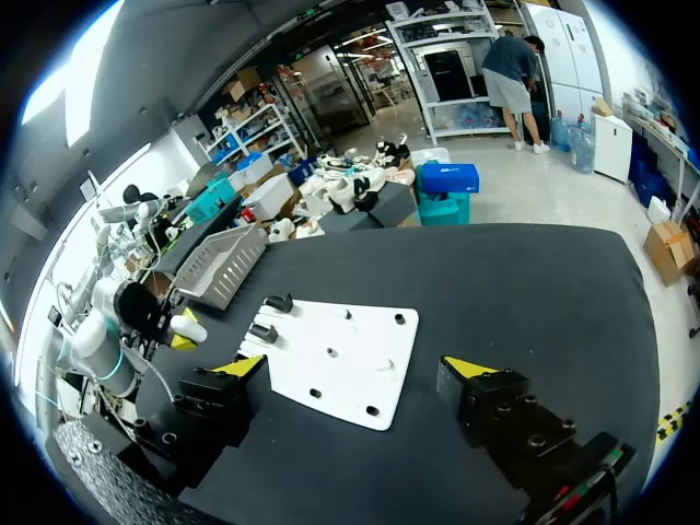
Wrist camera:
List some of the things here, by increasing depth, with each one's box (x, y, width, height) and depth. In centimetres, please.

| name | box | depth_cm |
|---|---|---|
| white plastic board | [240, 300, 179, 131] | 28.0 |
| gray plastic basket | [173, 224, 93, 87] | 68.0 |
| white shoe | [328, 177, 27, 36] | 78.1 |
| blue box | [422, 163, 57, 31] | 114.1 |
| blue box | [186, 178, 49, 46] | 132.9 |
| white plastic bin | [410, 148, 41, 19] | 144.8 |
| white plastic bin | [243, 174, 50, 47] | 168.6 |

